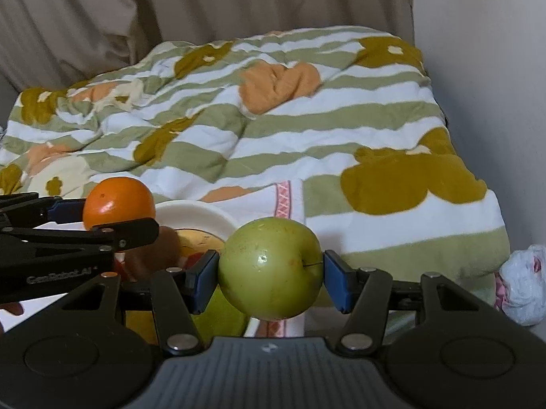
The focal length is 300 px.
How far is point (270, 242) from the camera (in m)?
0.121
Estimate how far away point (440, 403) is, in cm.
3.4
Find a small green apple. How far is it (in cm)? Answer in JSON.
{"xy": [269, 266], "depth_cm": 11.5}
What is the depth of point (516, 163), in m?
0.489
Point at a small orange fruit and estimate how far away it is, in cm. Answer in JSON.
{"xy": [121, 198], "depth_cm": 19.0}
